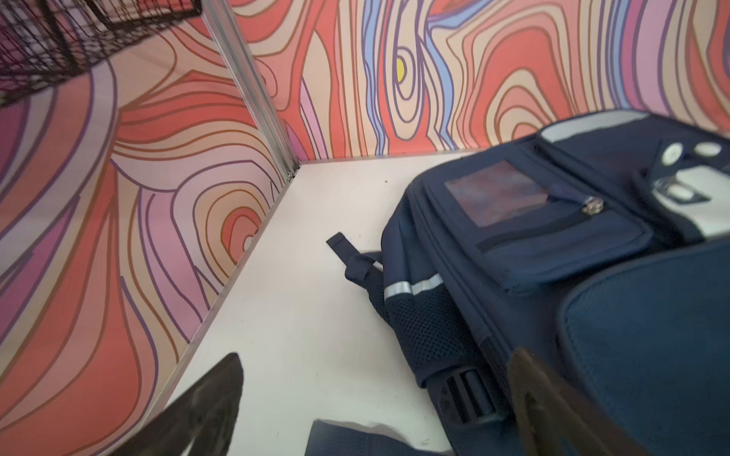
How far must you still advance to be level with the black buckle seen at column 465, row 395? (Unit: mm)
about 43 mm

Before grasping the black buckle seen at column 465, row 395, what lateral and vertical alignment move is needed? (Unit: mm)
right by 67 mm, down by 86 mm

